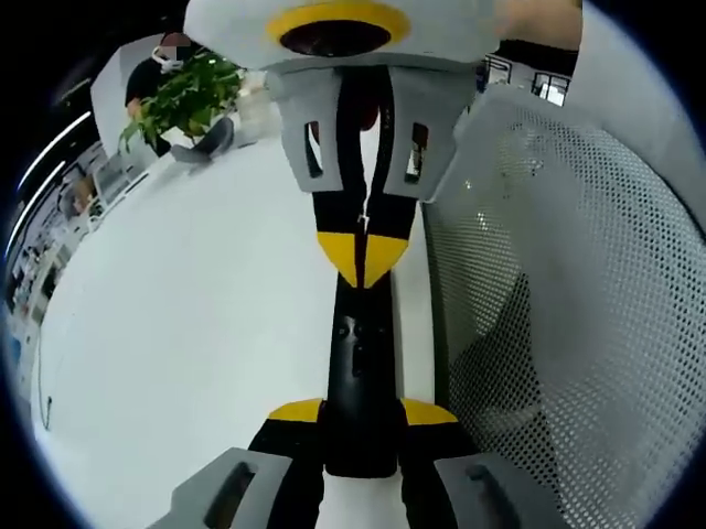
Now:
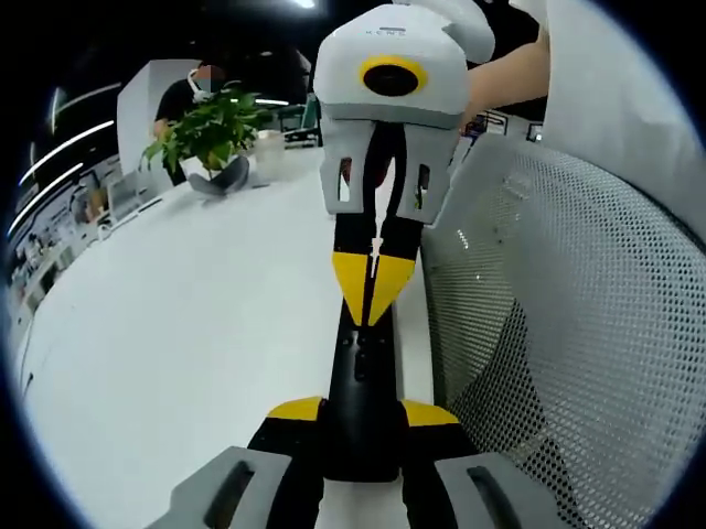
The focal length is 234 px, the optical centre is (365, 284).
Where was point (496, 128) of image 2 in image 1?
[500, 73]
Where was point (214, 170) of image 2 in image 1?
[197, 136]
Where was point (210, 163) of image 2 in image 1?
[191, 130]
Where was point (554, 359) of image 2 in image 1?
[554, 355]
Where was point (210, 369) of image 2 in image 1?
[208, 362]
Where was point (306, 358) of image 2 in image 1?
[299, 343]
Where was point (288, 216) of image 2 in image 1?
[276, 176]
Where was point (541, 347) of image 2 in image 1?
[542, 338]
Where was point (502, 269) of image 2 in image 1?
[508, 242]
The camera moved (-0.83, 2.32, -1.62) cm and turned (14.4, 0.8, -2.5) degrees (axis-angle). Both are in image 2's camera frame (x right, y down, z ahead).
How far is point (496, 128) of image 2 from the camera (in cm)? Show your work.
Match in image 1: (500, 73)
Lens distortion: too large to triangulate
Depth ≈ 345.7 cm
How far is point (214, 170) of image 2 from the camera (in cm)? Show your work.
Match in image 1: (197, 136)
Lens distortion: too large to triangulate
Depth ≈ 48.3 cm
